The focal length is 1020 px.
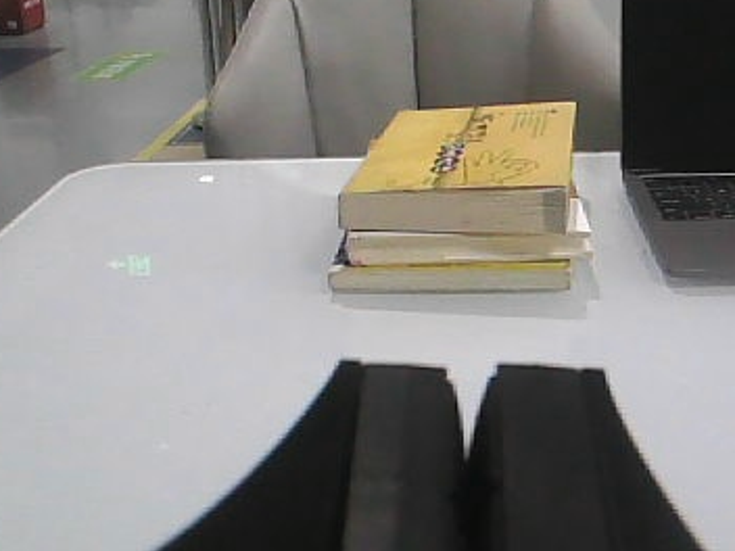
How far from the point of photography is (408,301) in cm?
63.6

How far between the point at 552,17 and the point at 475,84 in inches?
4.72

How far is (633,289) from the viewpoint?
2.063 ft

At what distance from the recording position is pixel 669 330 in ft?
1.891

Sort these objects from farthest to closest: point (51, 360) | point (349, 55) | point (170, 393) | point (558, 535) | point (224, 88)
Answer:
point (349, 55), point (224, 88), point (51, 360), point (170, 393), point (558, 535)

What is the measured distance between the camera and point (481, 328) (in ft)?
1.955

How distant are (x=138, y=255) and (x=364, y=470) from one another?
2.168 feet

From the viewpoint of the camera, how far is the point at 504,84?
45.29 inches

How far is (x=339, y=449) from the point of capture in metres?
0.100

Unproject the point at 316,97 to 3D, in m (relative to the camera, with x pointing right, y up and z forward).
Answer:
(-0.057, 0.199, 1.140)

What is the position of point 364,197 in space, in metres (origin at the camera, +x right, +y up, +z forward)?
(-0.002, 0.049, 0.639)

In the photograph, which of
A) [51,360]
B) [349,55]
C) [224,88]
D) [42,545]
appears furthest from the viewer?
[349,55]

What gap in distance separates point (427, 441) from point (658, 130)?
0.746m

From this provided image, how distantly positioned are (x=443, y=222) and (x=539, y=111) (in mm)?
185

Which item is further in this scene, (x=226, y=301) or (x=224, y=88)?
(x=224, y=88)

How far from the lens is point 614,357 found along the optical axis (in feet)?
1.807

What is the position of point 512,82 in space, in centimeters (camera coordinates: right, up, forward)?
(16.4, 22.0, 114.5)

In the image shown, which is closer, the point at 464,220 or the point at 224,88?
the point at 464,220

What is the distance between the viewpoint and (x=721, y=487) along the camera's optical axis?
1.443ft

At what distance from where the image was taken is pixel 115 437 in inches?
20.29

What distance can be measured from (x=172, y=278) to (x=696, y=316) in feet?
1.109

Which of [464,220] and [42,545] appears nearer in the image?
[42,545]

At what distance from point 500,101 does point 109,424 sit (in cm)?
73.8
